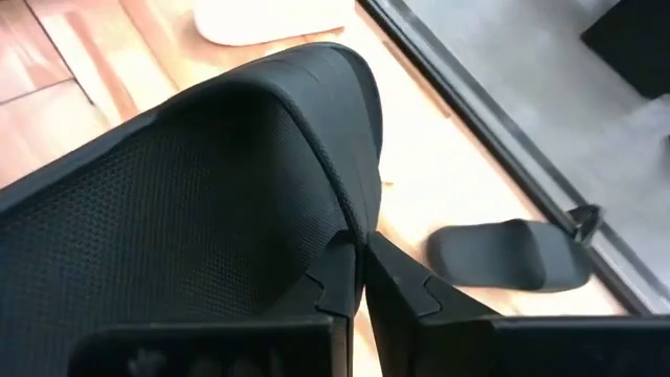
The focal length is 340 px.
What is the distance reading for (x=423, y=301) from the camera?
0.064 meters

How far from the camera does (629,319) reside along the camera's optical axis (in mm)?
36

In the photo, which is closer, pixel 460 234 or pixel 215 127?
pixel 215 127

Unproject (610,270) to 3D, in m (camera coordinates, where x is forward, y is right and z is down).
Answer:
(0.491, 0.403, 0.121)

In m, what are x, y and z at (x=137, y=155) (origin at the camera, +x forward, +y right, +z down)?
(0.108, -0.063, -0.010)

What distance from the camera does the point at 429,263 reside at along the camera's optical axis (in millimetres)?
439

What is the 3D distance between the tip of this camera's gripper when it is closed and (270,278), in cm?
4.7

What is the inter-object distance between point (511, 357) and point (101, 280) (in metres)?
0.114

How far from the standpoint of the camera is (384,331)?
0.078m

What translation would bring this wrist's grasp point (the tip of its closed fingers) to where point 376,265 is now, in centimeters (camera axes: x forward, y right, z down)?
(-2.7, 0.0, 0.0)

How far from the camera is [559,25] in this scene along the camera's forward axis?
240.3 cm

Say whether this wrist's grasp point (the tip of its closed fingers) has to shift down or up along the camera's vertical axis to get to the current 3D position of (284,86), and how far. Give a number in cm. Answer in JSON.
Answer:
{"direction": "up", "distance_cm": 4.7}

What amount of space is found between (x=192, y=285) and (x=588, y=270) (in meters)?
0.538

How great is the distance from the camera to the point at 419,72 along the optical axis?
576 mm

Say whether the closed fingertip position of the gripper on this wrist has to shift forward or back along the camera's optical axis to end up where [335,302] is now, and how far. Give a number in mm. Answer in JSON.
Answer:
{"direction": "back", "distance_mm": 45}

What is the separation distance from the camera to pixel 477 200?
1.645ft

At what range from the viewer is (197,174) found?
0.404 ft

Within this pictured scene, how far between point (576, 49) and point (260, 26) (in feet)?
8.635

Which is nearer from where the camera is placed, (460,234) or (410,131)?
(460,234)

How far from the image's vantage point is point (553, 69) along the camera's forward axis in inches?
86.53

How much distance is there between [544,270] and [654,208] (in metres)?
2.151

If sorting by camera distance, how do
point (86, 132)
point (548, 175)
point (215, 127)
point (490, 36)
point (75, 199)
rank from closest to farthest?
point (75, 199) → point (215, 127) → point (86, 132) → point (548, 175) → point (490, 36)

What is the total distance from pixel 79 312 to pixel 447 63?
2172mm

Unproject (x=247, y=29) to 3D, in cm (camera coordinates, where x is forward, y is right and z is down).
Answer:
(52.5, -13.3, -24.3)

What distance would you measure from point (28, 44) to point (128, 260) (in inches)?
19.90

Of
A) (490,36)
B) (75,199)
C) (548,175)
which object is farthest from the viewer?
(490,36)

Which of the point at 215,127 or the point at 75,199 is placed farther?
the point at 215,127
